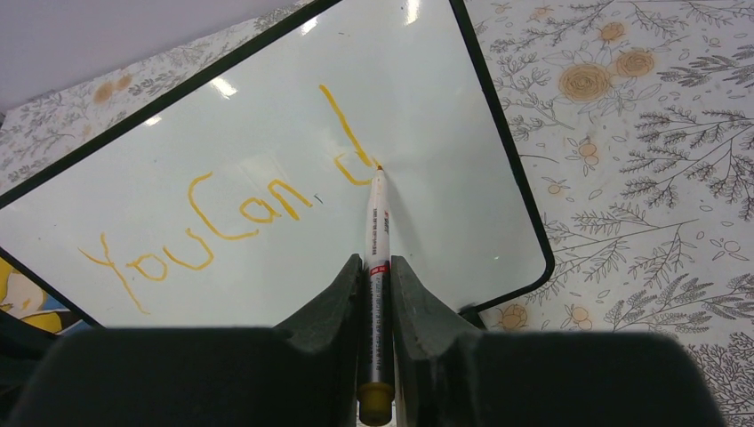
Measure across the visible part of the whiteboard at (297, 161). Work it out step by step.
Physical size: about 26.4 cm
Edge pixels: (22, 184), (511, 144)
Size in pixels = sqrt((511 - 22)^2 + (184 - 144)^2) = 491 px
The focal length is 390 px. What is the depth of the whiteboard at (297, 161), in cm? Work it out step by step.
Depth = focal length * physical size / size in pixels = 390 * 26.4 / 491 = 21.0 cm
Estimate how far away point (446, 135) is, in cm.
19.1
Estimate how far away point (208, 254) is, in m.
0.232
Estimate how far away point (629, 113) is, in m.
0.305
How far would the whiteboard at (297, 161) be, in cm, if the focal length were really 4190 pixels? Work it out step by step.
Depth = focal length * physical size / size in pixels = 4190 * 26.4 / 491 = 225.3 cm
